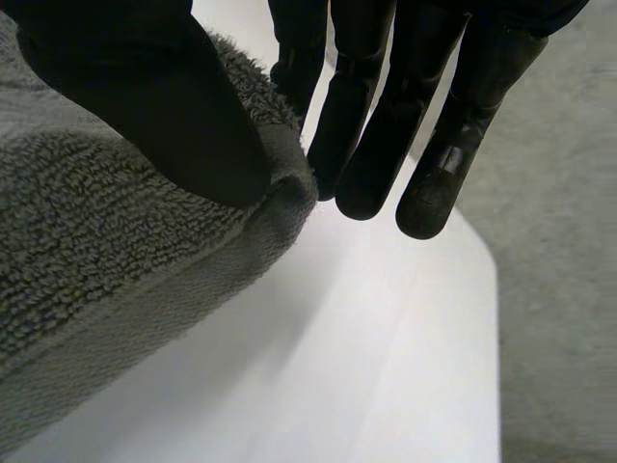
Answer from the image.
(1) Estimate how far the spot at pixel column 566, row 52 lies from the spot at pixel column 599, row 160 in the physical scene. A rough figure will do.
Solution: 6 inches
(2) Report the depth value at the spot at pixel column 500, row 164. A rough figure will do.
Solution: 21 inches
(3) what is distance of the spot at pixel column 565, row 270 to the camera
A rough figure will do.
Solution: 22 inches
(4) What distance is the spot at pixel column 566, row 52 from the camera at? A rough figure will do.
Solution: 18 inches
(5) Give the depth of the spot at pixel column 599, row 160 relative to the camera. A rough figure will do.
Solution: 19 inches
(6) how far away is the spot at pixel column 496, row 185 from the camera in this shot
A rough figure will do.
Solution: 22 inches
(7) What distance is there between the spot at pixel column 496, row 185 and the spot at pixel column 600, row 236? A rough figure will do.
Solution: 6 inches
